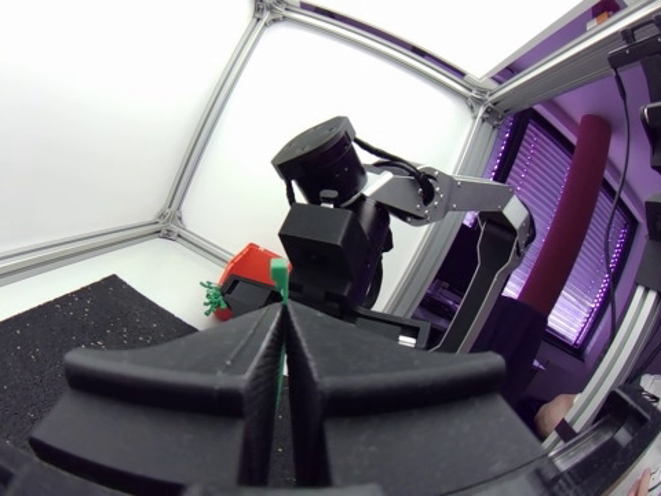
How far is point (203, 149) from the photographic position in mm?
817

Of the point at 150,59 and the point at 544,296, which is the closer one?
the point at 150,59

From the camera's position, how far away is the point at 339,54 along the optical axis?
0.76 metres

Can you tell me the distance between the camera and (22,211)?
12.45 inches

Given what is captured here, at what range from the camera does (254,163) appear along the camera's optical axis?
83.6 cm

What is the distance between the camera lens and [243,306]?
0.762 ft

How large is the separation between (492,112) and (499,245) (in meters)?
0.53

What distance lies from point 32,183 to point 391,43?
92.1cm

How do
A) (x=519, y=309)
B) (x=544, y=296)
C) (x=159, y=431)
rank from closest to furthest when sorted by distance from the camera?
(x=159, y=431) < (x=519, y=309) < (x=544, y=296)

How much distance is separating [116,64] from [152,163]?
31.7 centimetres

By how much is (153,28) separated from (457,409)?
656mm

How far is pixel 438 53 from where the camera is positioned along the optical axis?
2.210 feet

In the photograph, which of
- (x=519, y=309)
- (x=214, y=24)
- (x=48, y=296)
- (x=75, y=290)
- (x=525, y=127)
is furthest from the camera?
(x=525, y=127)

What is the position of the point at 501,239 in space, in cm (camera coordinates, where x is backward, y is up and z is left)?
(-42.9, 0.9, -26.5)

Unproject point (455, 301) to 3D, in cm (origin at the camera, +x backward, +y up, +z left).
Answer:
(-195.8, -35.9, -83.9)

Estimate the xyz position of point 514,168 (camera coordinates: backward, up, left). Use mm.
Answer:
(-2507, 690, -1755)

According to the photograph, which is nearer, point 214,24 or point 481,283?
point 481,283

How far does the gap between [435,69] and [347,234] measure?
799 millimetres

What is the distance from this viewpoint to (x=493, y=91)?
68.8cm

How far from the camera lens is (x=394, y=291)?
2.927ft

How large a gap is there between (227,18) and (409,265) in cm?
83.1

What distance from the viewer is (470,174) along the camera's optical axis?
31.74 inches

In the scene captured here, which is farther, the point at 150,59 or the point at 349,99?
the point at 349,99
